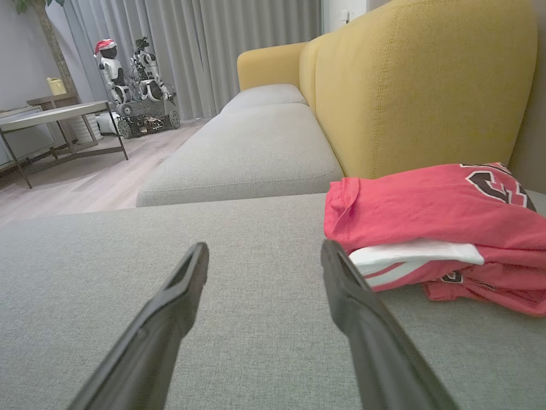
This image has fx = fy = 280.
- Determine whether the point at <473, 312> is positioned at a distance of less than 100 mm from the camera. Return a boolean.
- false
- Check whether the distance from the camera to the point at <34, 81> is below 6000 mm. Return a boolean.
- true
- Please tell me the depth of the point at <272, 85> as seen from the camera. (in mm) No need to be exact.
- 2780 mm
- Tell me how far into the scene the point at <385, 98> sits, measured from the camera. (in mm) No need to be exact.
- 564 mm
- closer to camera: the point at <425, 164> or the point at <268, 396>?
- the point at <268, 396>
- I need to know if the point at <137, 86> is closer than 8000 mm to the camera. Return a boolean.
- true
